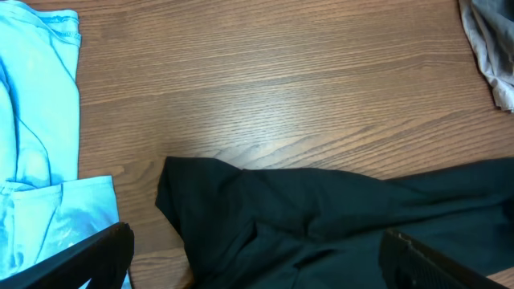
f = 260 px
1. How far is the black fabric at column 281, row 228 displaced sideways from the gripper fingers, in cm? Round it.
Right: 3 cm.
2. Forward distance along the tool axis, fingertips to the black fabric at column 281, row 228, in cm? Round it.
About 21 cm.
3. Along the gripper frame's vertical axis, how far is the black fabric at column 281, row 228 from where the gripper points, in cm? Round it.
Down: 20 cm.
